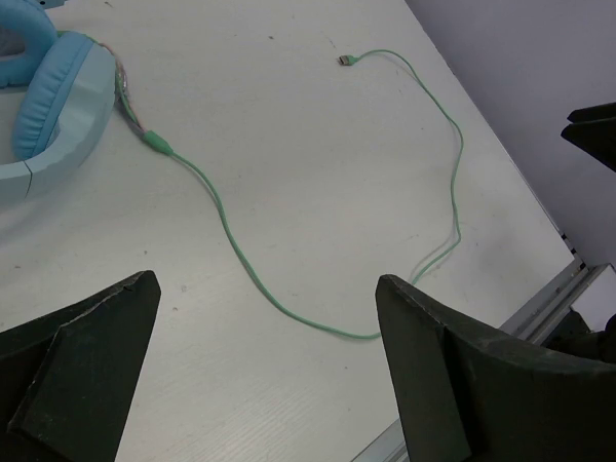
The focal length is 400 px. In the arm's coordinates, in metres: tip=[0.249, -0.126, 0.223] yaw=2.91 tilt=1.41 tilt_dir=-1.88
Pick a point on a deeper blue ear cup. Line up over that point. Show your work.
Deeper blue ear cup: pixel (51, 84)
Going straight down, the gripper lands at: (152, 374)
Error right in the picture ≈ -0.113 m
Error up in the picture ≈ 0.162 m
Picture right, in the arm's axes = (cos(yaw), sin(yaw)) = (cos(2.91), sin(2.91)) = (-0.973, 0.230)
Picture up, in the arm's axes = (-sin(yaw), cos(yaw)) = (-0.230, -0.973)
Move = error right × picture right + error up × picture up = -0.113 × (-0.973, 0.230) + 0.162 × (-0.230, -0.973) = (0.073, -0.184) m
Target = tip + move = (0.249, -0.126) + (0.073, -0.184) = (0.322, -0.310) m
Distance to move = √(0.073² + (-0.184)²) = 0.198 m
Lined up before moving (within 0.02 m)? 0.198 ≥ 0.02, so no
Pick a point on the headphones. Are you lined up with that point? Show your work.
Headphones: pixel (12, 46)
Going straight down, the gripper lands at: (152, 374)
Error right in the picture ≈ -0.160 m
Error up in the picture ≈ 0.233 m
Picture right, in the arm's axes = (cos(yaw), sin(yaw)) = (cos(2.91), sin(2.91)) = (-0.973, 0.230)
Picture up, in the arm's axes = (-sin(yaw), cos(yaw)) = (-0.230, -0.973)
Move = error right × picture right + error up × picture up = -0.160 × (-0.973, 0.230) + 0.233 × (-0.230, -0.973) = (0.102, -0.264) m
Target = tip + move = (0.249, -0.126) + (0.102, -0.264) = (0.351, -0.390) m
Distance to move = √(0.102² + (-0.264)²) = 0.283 m
Lined up (within 0.02 m)? 0.283 ≥ 0.02, so no
